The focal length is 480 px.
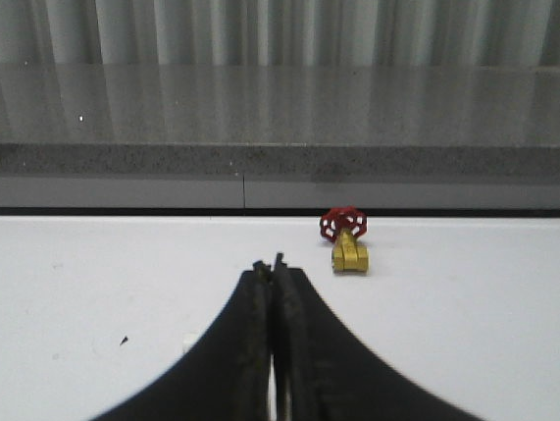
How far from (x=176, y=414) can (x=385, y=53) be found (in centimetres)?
114.7

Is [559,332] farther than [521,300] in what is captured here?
No

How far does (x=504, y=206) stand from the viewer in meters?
0.60

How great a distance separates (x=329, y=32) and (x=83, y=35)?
557mm

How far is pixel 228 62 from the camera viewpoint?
112.2cm

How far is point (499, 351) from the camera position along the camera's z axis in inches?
15.41

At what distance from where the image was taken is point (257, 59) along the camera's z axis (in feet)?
3.60

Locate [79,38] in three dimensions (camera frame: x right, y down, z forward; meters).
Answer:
(-0.457, -0.392, 1.081)

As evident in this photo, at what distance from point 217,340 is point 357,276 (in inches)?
16.24

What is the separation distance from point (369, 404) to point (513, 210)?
61.0cm

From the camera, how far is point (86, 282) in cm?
47.5

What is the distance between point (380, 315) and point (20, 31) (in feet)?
3.44

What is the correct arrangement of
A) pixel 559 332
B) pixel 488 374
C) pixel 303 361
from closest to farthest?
pixel 303 361 < pixel 488 374 < pixel 559 332

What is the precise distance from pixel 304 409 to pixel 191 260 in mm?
454

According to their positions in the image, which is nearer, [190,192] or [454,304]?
[454,304]

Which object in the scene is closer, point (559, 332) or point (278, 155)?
point (559, 332)

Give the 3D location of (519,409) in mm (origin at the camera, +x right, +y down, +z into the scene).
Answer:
(162, 135, 339)

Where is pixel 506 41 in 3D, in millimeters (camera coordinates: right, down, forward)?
(512, -382, 1093)

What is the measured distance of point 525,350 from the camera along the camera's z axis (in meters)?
0.39

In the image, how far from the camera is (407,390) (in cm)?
7.0

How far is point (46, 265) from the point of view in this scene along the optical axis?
50.2cm

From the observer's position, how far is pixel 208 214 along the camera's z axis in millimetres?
612

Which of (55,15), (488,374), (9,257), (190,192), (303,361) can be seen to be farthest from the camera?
(55,15)
